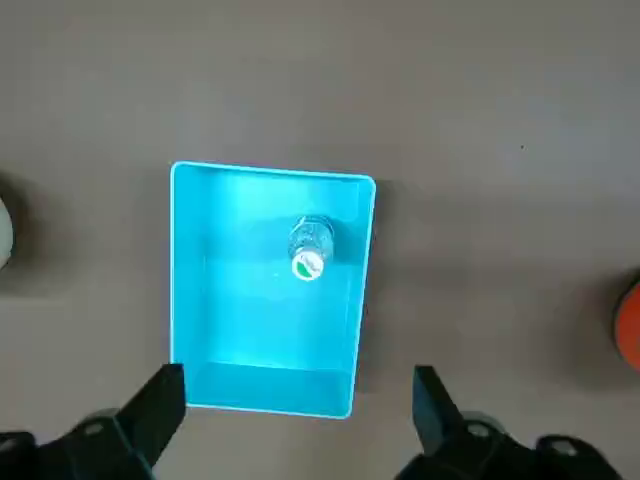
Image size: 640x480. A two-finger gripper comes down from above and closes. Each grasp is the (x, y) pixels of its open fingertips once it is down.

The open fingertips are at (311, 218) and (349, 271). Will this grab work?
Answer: No

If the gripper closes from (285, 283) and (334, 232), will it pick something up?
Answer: Yes

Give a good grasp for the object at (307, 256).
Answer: [[287, 244], [334, 254]]

